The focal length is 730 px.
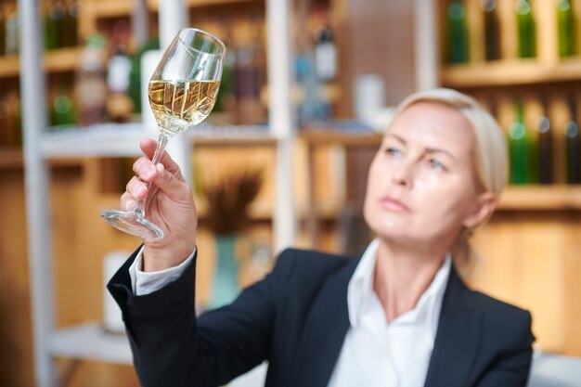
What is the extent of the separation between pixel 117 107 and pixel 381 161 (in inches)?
72.0

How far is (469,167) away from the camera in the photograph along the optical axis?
1.33 metres

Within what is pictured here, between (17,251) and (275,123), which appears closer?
(275,123)

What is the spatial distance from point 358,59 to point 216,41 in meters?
1.93

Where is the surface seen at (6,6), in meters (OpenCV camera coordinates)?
(-1.31, -0.86, 3.36)

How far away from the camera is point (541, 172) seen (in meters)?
2.53

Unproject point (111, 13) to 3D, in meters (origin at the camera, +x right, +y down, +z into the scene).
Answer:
(-0.76, -0.76, 3.08)

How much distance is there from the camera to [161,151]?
0.82 m

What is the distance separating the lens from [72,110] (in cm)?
323

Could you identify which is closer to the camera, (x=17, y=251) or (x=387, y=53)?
(x=387, y=53)

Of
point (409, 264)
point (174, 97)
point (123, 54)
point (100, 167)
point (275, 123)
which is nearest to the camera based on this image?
point (174, 97)

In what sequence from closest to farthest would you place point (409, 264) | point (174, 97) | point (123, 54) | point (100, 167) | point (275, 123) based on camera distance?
point (174, 97)
point (409, 264)
point (275, 123)
point (123, 54)
point (100, 167)

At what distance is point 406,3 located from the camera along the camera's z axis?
104 inches

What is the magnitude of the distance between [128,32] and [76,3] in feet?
0.93

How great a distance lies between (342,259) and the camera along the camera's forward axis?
4.58 feet

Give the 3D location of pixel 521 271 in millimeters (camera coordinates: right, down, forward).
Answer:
(856, 289, 2703)

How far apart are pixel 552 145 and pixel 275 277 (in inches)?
61.6

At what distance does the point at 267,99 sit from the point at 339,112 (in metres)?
0.30

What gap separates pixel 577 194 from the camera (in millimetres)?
2441

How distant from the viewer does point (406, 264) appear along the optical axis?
51.9 inches

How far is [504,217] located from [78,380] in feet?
6.45

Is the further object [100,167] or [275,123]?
[100,167]

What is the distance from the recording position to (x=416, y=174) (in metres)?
1.29
